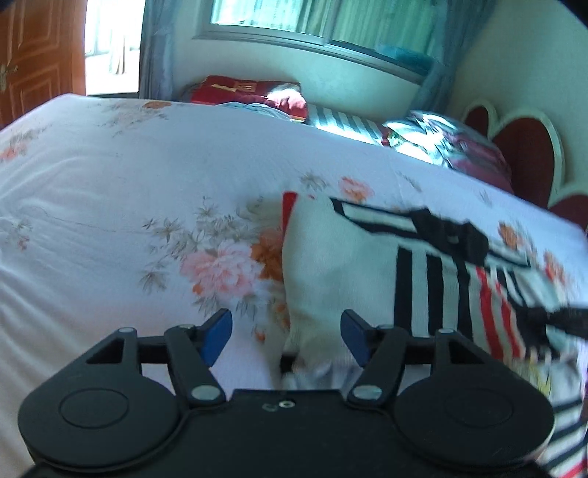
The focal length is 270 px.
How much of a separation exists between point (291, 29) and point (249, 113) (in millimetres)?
1523

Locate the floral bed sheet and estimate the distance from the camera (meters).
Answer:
[110, 191], 0.269 meters

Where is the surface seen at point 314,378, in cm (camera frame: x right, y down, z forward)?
(1.9, 9.0, 17.5)

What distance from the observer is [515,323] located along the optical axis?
23.0 cm

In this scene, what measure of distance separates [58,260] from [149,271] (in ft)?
0.33

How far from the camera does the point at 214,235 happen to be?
0.865 ft

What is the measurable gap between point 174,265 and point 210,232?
0.06 metres

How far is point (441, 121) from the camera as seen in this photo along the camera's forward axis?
1057 mm

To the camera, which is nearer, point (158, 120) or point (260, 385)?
point (260, 385)

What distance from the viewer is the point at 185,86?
61.10 inches

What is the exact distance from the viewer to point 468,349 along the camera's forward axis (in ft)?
0.25

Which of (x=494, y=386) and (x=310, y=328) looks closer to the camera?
(x=494, y=386)

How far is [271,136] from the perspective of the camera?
1.451 ft

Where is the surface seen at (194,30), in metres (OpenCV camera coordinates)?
(-0.617, -1.465, 1.308)

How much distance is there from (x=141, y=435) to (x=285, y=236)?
223mm

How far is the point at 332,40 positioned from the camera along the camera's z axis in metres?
1.47

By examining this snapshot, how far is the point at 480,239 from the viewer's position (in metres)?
0.35
